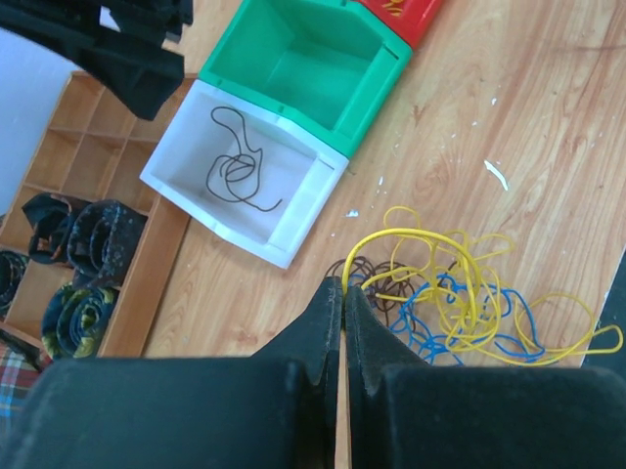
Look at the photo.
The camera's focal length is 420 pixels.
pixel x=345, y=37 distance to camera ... 43.0 centimetres
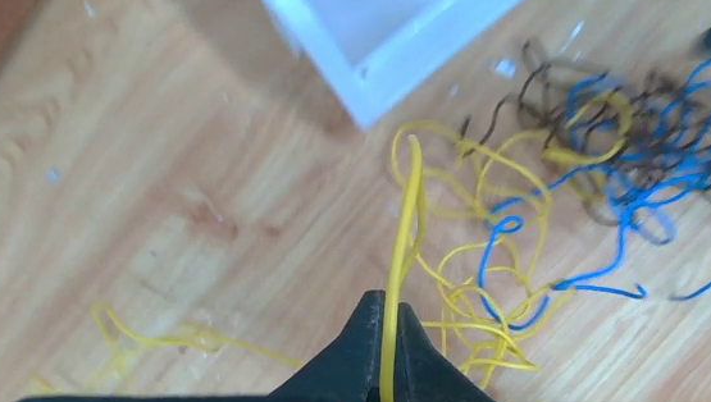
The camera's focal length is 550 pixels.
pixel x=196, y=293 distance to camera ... 28.5 centimetres
